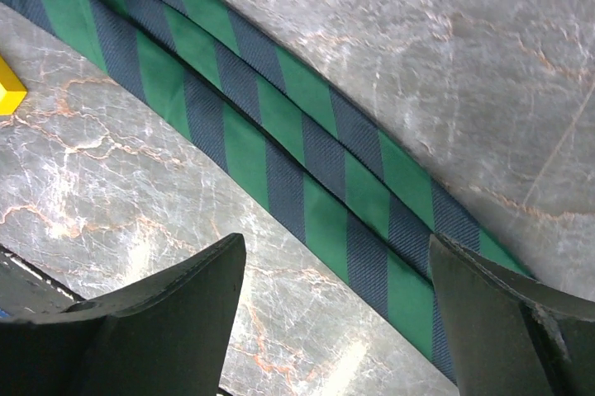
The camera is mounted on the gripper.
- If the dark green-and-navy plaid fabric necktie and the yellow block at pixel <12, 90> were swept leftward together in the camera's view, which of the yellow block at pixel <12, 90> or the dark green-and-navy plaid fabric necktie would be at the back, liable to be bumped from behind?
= the dark green-and-navy plaid fabric necktie
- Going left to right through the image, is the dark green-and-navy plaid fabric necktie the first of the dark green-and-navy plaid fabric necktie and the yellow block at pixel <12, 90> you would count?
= no
